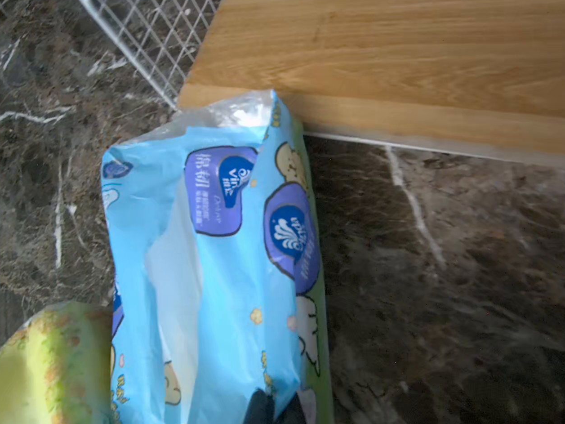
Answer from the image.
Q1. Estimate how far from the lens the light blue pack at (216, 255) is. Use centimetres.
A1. 10.6

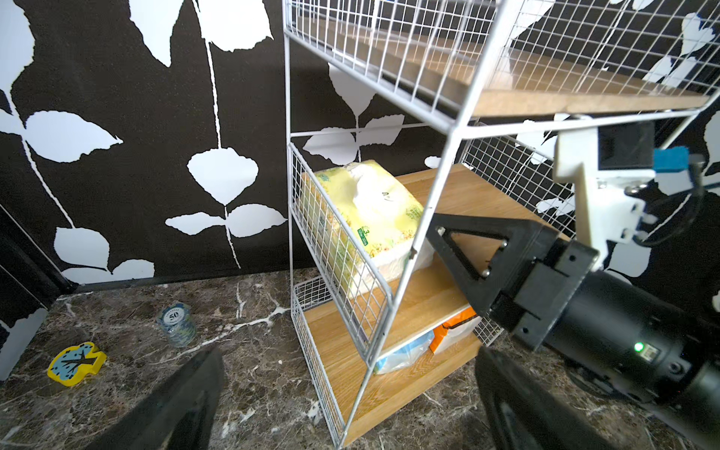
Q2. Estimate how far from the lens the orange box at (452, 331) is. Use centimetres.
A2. 39.1

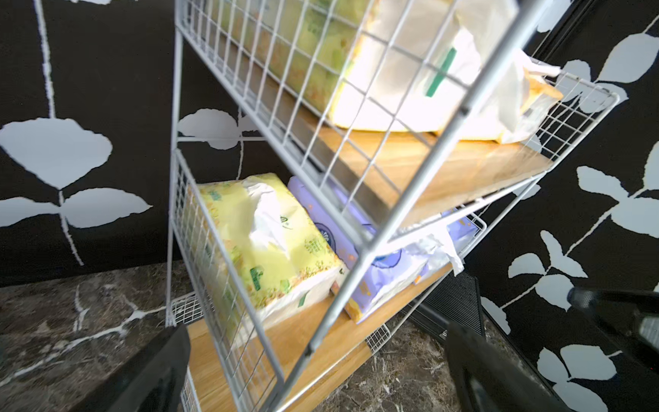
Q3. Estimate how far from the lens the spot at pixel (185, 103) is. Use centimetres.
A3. 33.5

